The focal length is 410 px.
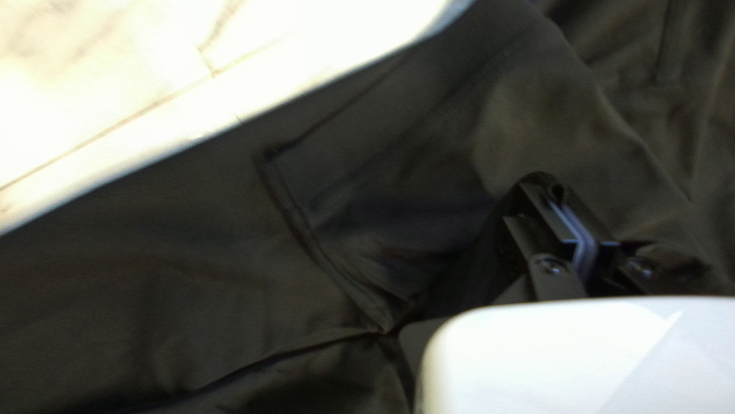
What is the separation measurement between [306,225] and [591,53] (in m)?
0.160

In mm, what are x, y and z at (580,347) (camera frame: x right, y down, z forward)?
(35, 22, 69)

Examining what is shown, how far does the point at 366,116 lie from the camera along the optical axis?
209 mm

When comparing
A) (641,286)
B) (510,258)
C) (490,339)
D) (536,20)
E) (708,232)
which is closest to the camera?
(490,339)

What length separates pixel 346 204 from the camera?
213 mm

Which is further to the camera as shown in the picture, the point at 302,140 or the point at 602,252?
the point at 302,140

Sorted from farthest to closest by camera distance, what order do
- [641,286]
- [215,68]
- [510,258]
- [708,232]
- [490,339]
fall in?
[708,232]
[215,68]
[510,258]
[641,286]
[490,339]

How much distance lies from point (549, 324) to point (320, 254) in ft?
0.490

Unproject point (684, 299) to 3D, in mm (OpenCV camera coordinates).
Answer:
(60, 16, 79)

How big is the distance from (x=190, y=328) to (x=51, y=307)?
7.5 centimetres

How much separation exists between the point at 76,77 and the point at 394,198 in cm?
16.8

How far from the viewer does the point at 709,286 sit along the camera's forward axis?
8.17 inches

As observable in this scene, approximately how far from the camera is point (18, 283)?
0.728 ft

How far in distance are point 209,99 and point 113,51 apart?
0.049 metres

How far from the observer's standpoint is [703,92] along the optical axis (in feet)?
0.634

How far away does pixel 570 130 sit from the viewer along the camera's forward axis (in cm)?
20.1

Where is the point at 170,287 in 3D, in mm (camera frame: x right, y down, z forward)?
(-109, 39, 228)

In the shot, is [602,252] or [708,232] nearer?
[602,252]

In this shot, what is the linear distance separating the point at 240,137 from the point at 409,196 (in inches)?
3.59

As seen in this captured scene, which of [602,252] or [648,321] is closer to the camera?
[648,321]

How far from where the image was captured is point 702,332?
71 millimetres

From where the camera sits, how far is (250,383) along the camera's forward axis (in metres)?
0.242

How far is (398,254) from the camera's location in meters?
0.214
